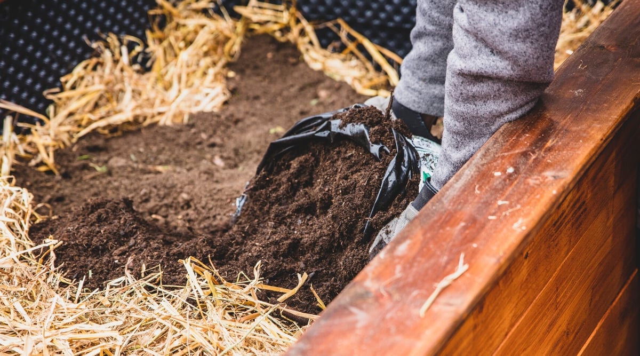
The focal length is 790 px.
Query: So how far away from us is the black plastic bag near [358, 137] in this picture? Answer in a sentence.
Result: Looking through the camera, the black plastic bag near [358, 137] is about 131.8 cm away.
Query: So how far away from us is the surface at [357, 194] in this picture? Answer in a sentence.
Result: Looking through the camera, the surface at [357, 194] is about 126.9 cm away.
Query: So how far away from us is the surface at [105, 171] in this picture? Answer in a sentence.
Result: Looking through the camera, the surface at [105, 171] is about 175.8 cm away.
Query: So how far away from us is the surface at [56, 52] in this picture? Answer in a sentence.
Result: Looking through the camera, the surface at [56, 52] is about 191.1 cm away.
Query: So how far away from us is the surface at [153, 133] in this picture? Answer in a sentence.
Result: Looking through the camera, the surface at [153, 133] is about 188.9 cm away.
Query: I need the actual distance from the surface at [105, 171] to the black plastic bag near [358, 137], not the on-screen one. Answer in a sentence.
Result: The estimated distance from the black plastic bag near [358, 137] to the surface at [105, 171] is 70.2 cm.
